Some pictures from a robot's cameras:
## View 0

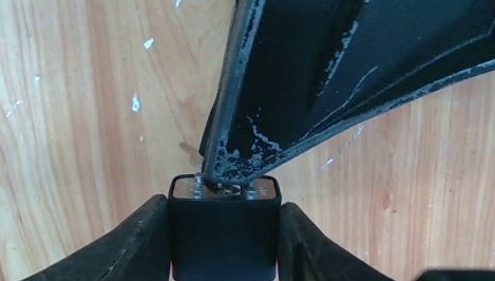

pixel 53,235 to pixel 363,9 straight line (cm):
16.9
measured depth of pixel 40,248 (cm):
20.2
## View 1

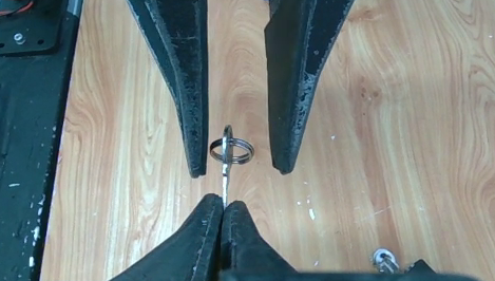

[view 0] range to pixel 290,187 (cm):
22.7
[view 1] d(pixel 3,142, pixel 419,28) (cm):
39.6
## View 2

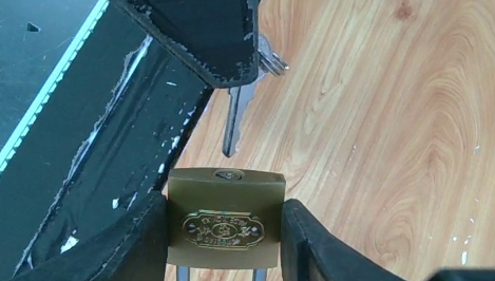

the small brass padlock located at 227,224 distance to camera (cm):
13.9
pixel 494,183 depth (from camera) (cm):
31.7
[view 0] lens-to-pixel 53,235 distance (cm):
20.2
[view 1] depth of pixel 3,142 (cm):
39.8
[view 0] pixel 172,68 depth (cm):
19.7
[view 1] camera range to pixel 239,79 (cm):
41.7
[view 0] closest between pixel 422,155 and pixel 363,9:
pixel 363,9
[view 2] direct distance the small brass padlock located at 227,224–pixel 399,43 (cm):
28.0
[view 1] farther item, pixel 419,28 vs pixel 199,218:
pixel 419,28
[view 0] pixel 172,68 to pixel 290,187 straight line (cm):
8.3
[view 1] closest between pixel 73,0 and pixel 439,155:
pixel 439,155
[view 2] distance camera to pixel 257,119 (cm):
35.1
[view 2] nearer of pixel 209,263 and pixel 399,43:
pixel 209,263
